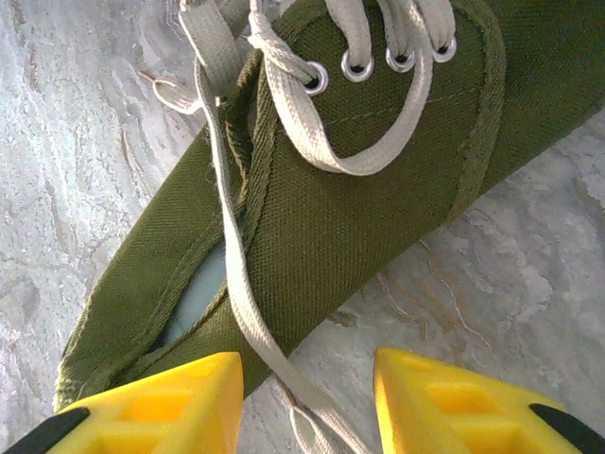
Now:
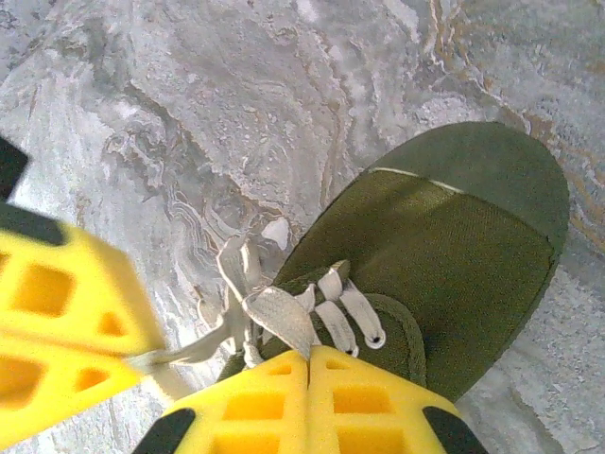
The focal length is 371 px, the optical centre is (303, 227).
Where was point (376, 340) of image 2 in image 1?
[443, 50]
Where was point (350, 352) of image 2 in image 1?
[402, 59]
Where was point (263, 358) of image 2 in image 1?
[279, 36]
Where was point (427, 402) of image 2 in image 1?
on the gripper
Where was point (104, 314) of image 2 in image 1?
out of view
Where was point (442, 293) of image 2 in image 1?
out of view
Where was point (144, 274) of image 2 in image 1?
[98, 50]
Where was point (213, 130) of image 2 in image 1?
out of view
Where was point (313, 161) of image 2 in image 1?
out of view
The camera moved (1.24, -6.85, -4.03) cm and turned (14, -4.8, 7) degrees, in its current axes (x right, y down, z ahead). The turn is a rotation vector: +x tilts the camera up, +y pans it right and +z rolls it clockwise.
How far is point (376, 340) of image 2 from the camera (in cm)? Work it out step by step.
In image 1: (443, 50)
Lens distortion: small
Without the rotation = (443, 50) rotated by (-14, 4.8, -7) degrees = (450, 131)
Shift in y = 131 − 340 = -209 px
Pixels from centre = 131 − 227 = -96 px
Depth = (focal length × move down − pixels from centre × move ahead) / shift = (371 × (-6.85) − (-96) × (-4.03)) / (-209) = (-2541.35 − 386.88) / (-209) = -2928.23 / (-209) = 14.0 cm
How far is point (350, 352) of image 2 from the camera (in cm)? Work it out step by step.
In image 1: (402, 59)
Lens distortion: small
Without the rotation = (402, 59) rotated by (-14, 4.8, -7) degrees = (412, 145)
Shift in y = 145 − 352 = -207 px
Pixels from centre = 145 − 227 = -82 px
Depth = (focal length × move down − pixels from centre × move ahead) / shift = (371 × (-6.85) − (-82) × (-4.03)) / (-207) = (-2541.35 − 330.46) / (-207) = -2871.81 / (-207) = 13.9 cm
